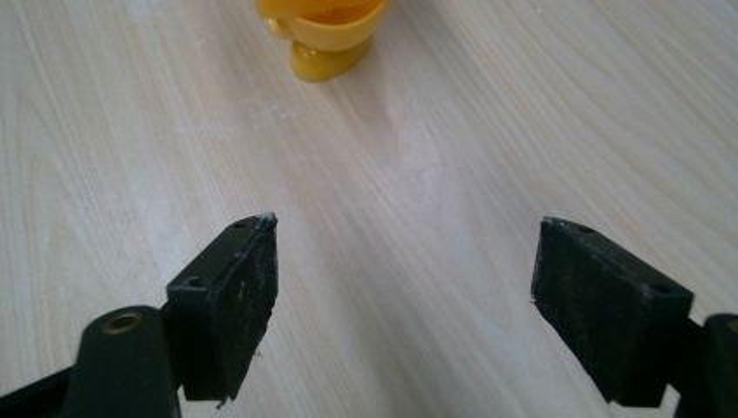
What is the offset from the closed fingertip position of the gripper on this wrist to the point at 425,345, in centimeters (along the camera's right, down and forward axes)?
(1.7, 5.5, 5.8)

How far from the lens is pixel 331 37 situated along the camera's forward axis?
16.7 centimetres

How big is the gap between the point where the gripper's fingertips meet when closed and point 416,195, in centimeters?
8.5

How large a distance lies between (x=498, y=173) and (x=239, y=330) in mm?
162

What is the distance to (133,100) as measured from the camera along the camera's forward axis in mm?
210

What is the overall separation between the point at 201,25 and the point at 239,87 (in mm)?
54

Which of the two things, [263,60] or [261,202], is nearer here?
[261,202]

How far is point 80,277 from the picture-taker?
0.18m

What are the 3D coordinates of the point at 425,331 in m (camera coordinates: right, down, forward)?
(0.026, 0.056, 0.173)

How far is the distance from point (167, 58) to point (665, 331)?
0.25m

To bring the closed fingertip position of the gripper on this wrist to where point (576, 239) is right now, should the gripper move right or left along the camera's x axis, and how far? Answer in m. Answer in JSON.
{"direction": "right", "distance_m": 0.037}

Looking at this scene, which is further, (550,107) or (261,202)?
(550,107)

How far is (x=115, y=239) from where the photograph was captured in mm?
184

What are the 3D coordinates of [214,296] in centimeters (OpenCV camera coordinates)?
(-2.6, 1.5, 6.5)

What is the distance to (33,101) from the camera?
208mm

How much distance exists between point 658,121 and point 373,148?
16.4 cm

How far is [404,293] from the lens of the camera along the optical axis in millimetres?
178

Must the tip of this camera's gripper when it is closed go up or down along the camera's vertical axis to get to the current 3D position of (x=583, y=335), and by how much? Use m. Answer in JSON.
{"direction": "down", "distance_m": 0.020}

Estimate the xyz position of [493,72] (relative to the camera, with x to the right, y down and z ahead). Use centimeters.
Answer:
(7.3, -8.0, 22.2)

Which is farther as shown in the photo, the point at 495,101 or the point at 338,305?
the point at 495,101

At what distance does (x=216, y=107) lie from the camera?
0.21 m

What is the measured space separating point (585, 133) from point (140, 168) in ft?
0.79

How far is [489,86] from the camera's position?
0.716ft

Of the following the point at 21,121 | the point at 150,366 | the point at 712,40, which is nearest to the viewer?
the point at 150,366

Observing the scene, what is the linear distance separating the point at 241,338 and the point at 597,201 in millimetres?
191

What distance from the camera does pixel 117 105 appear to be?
20.9cm

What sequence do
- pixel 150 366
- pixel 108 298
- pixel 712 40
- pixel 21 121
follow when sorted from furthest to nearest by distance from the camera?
pixel 712 40, pixel 21 121, pixel 108 298, pixel 150 366
